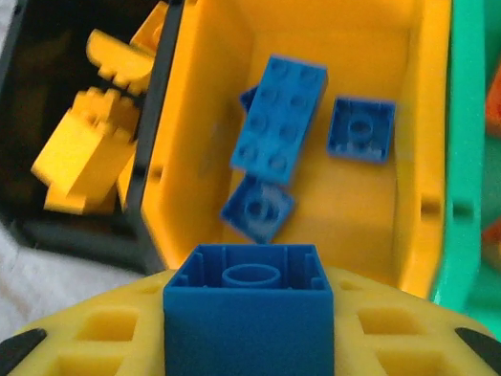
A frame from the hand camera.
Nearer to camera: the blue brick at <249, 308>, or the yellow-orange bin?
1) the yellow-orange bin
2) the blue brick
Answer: 2)
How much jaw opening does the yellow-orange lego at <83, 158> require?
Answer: 4 cm
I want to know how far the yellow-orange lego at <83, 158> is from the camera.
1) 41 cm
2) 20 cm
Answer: 2)
